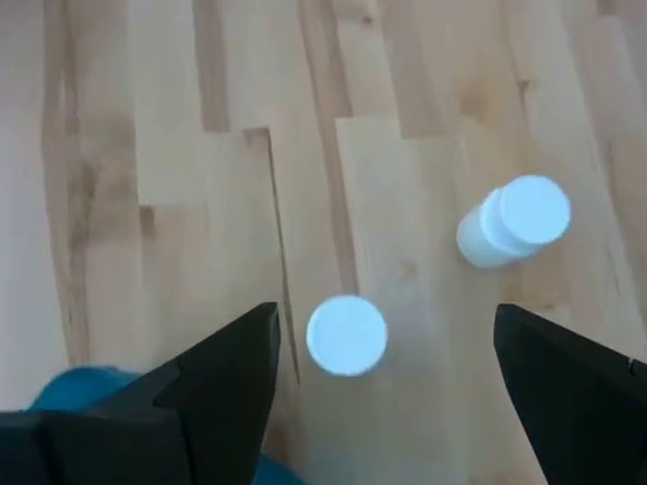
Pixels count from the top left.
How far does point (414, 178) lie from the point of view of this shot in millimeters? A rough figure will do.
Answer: 285mm, roughly.
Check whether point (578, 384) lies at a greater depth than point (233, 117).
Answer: no
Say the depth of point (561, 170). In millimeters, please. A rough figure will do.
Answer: Somewhere near 285mm.
